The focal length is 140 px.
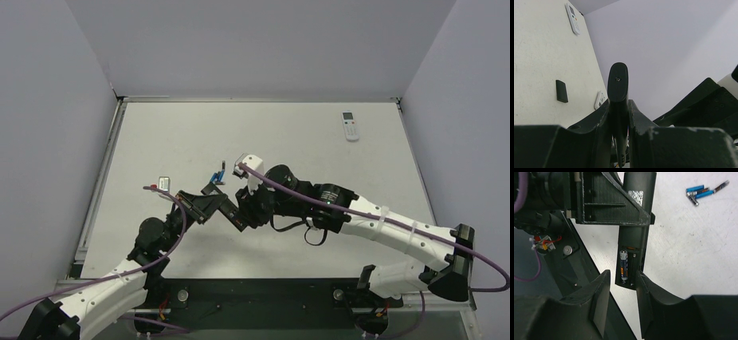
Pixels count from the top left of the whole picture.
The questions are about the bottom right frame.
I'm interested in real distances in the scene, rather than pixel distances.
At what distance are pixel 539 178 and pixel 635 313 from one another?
0.347 m

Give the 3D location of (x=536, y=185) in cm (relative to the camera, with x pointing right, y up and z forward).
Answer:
(-12.4, 9.8, 19.2)

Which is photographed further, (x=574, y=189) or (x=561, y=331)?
(x=574, y=189)

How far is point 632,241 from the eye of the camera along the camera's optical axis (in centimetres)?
17.5

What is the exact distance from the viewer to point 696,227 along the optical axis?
35.2 centimetres

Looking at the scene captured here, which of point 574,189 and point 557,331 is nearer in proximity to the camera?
point 557,331

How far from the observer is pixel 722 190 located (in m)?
0.347

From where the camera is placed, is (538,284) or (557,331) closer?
(557,331)

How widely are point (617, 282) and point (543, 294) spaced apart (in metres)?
0.348

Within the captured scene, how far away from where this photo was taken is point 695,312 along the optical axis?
32 millimetres

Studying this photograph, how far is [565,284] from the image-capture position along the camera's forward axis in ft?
1.360

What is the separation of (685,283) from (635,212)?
261 millimetres

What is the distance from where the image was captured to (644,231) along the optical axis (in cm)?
17.0

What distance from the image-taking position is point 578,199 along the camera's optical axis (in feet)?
0.537

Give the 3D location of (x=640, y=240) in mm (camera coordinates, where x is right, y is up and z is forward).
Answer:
(19, 19, 172)

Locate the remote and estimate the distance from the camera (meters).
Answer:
(634, 228), 0.171 meters

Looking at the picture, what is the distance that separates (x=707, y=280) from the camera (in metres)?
0.335

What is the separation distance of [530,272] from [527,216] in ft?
0.917
